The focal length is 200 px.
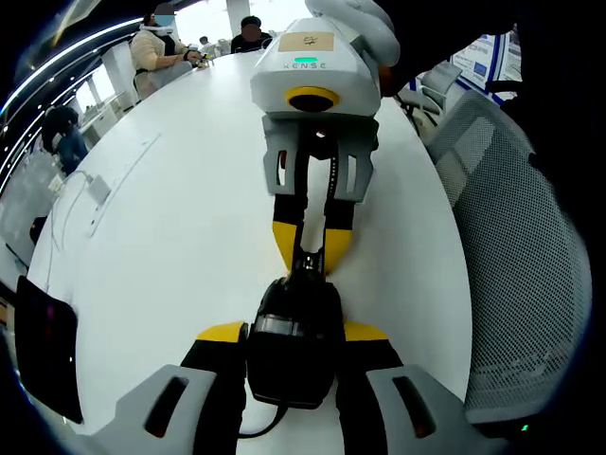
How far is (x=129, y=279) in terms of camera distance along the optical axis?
19.0 cm

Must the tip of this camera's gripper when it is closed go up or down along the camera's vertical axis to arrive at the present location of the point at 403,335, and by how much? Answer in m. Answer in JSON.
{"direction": "down", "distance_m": 0.041}

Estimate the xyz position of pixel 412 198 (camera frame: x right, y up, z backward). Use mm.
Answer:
(150, 42, -229)

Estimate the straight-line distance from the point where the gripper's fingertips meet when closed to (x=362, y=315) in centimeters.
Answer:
7.9

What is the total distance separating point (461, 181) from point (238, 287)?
0.345m

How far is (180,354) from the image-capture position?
0.149m

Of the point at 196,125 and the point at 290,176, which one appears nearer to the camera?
the point at 290,176

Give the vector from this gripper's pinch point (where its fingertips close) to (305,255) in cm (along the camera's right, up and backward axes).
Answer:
(0.4, 3.6, -6.8)

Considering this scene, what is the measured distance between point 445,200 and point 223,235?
296mm

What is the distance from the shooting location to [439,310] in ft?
0.519

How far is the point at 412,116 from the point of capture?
1.680 metres

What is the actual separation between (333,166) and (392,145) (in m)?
0.208

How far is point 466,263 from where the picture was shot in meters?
0.197

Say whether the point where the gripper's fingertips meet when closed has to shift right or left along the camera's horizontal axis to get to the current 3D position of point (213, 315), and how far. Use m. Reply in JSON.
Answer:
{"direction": "left", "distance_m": 0.086}

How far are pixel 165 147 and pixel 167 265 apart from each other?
11.59 inches

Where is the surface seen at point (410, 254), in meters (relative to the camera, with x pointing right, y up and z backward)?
(0.123, -0.026, -0.192)

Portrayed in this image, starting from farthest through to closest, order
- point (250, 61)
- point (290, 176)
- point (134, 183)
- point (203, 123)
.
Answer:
1. point (250, 61)
2. point (203, 123)
3. point (134, 183)
4. point (290, 176)

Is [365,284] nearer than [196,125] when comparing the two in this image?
Yes

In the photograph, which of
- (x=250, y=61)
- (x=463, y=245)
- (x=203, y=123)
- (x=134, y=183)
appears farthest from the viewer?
(x=250, y=61)

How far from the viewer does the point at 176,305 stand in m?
0.176

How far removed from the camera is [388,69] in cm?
10.3

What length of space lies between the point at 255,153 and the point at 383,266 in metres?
0.241

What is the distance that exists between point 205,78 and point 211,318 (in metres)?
1.004

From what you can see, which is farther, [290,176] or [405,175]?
[405,175]

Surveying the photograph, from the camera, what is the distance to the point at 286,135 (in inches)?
5.60

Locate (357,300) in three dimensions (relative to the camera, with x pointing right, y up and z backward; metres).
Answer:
(0.056, -0.065, -0.175)

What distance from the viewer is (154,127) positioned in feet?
1.370
